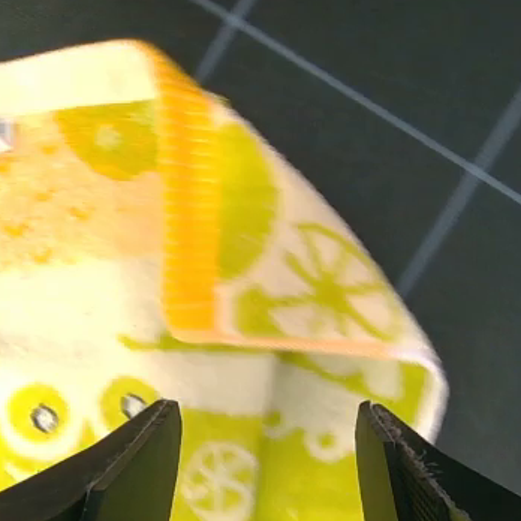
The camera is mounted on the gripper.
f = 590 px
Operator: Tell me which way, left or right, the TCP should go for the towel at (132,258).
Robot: left
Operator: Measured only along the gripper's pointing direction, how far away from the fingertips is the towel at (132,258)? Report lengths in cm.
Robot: 8.0
